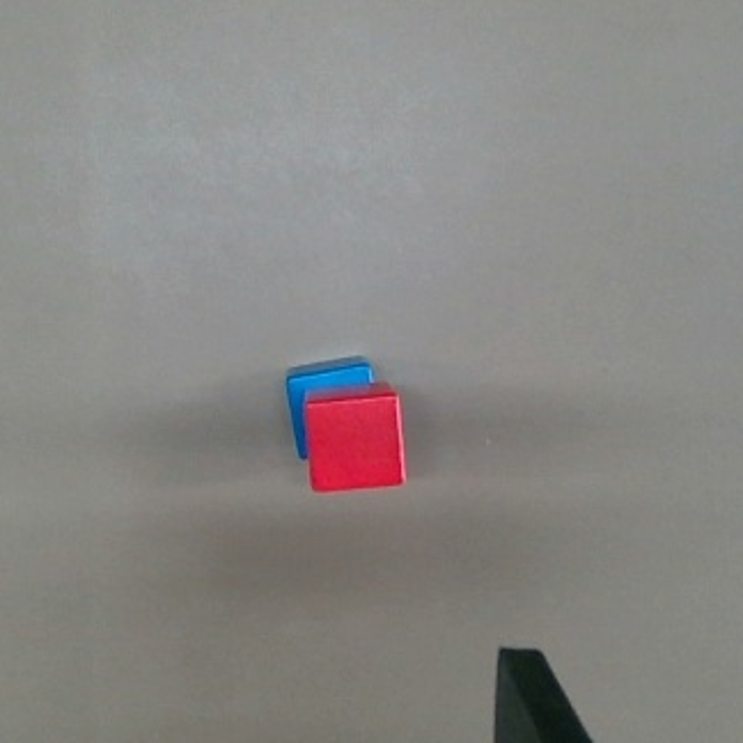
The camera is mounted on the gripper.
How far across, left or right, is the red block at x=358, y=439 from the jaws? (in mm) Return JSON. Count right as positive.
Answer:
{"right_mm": 43}
